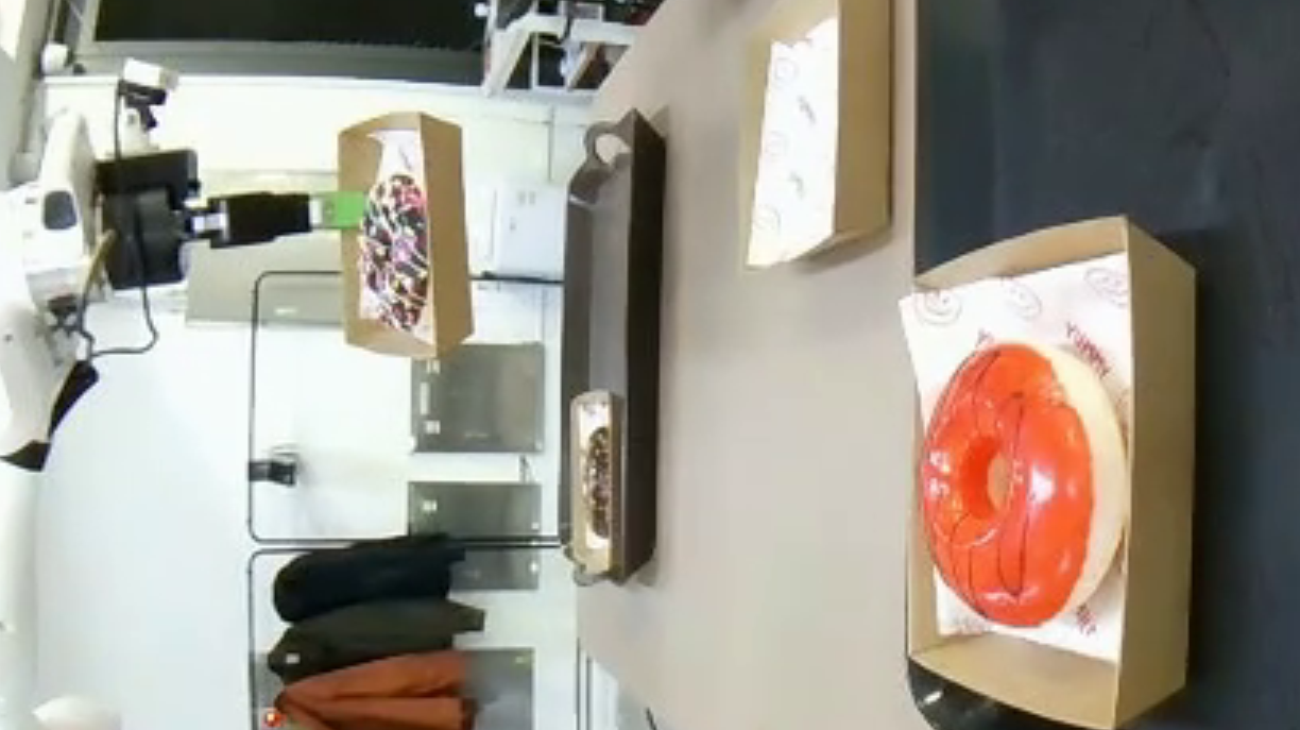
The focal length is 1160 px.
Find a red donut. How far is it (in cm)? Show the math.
Location: (1021, 463)
Endpoints: (1024, 345), (1024, 626)
Apparent size = 626 - 345 = 281 px
Physical size ≈ 9.0 cm
Depth = focal length · physical size / apparent size = 1160 · 9.0 / 281 = 37.2 cm
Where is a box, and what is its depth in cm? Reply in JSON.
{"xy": [1094, 693], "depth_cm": 33.0}
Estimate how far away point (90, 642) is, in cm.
382.5
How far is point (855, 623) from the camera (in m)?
0.57
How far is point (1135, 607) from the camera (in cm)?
31.0
